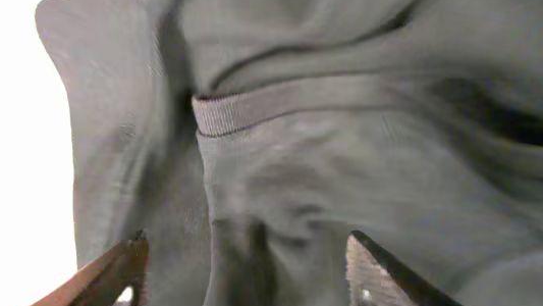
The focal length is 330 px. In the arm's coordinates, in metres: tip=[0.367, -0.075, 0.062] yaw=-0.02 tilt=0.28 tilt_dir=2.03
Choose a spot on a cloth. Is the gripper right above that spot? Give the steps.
Cloth: pixel (368, 61)
Going straight down, the gripper lands at: (267, 168)
Error right in the image ≈ 0.045 m
Error up in the image ≈ 0.053 m
Image right, in the arm's axes = (cos(yaw), sin(yaw)) = (cos(-0.02), sin(-0.02)) = (1.000, -0.020)
Image up, in the arm's axes = (-sin(yaw), cos(yaw)) = (0.020, 1.000)
Move = error right · image right + error up · image up = 0.045 · (1.000, -0.020) + 0.053 · (0.020, 1.000) = (0.046, 0.052) m
Goal = tip + move = (0.367, -0.075) + (0.046, 0.052) = (0.413, -0.023) m
Length of the move = √(0.046² + 0.052²) = 0.069 m
Lined up (within 0.02 m)? 0.069 ≥ 0.02, so no
